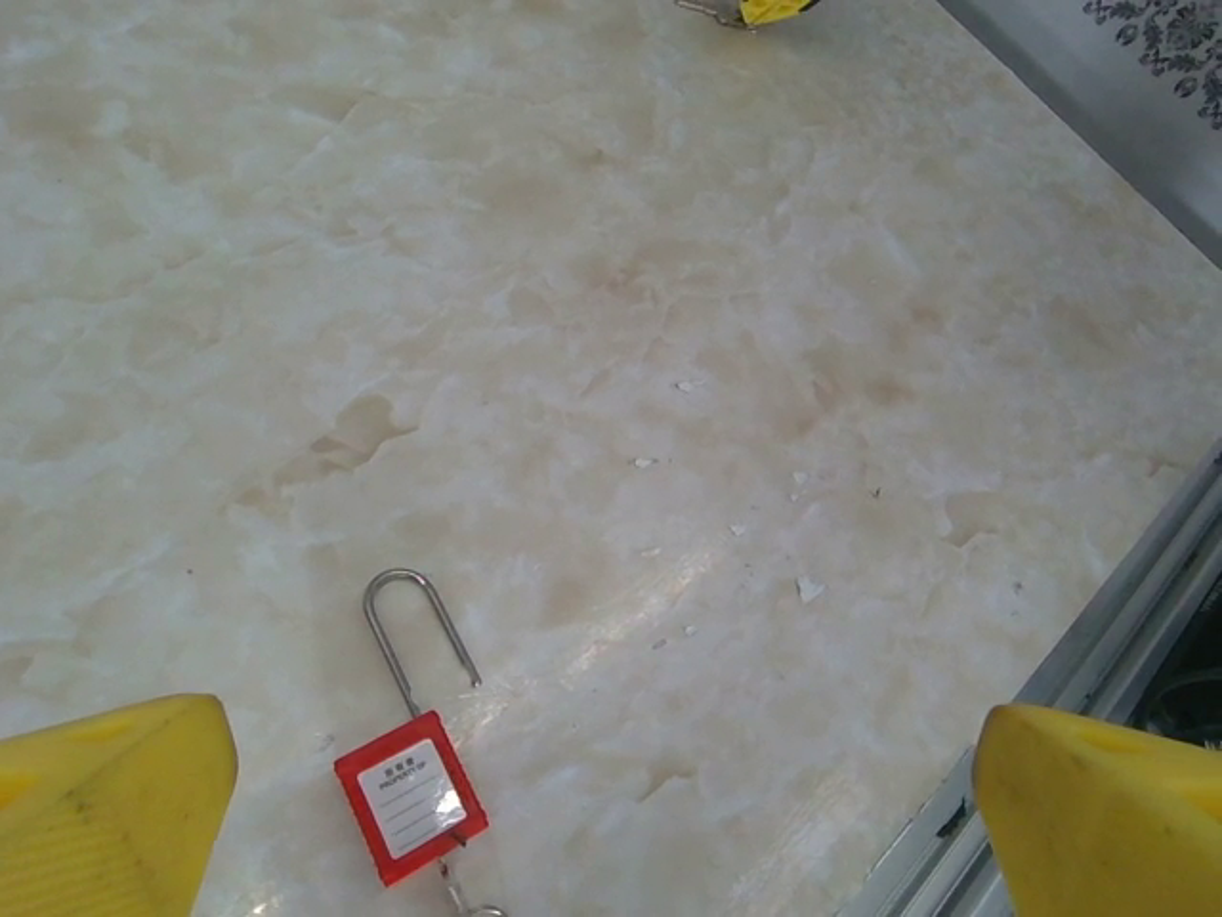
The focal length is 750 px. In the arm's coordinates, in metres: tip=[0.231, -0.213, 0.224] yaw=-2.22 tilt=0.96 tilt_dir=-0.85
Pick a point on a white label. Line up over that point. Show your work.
White label: at (409, 791)
Going straight down, the gripper lands at: (450, 809)
Offset right in the picture ≈ -0.014 m
Offset up in the picture ≈ 0.006 m
Picture right, in the arm's axes = (cos(yaw), sin(yaw)) = (cos(-2.22), sin(-2.22)) = (-0.605, -0.797)
Picture up, in the arm's axes = (-sin(yaw), cos(yaw)) = (0.797, -0.605)
Move = offset right * picture right + offset up * picture up = -0.014 * (-0.605, -0.797) + 0.006 * (0.797, -0.605) = (0.013, 0.008) m
New position = tip + move = (0.231, -0.213) + (0.013, 0.008) = (0.244, -0.205) m
Distance to move = sqrt(0.013^2 + 0.008^2) = 0.015 m
Lined up to begin with (within 0.02 m)? 0.015 < 0.02, so yes
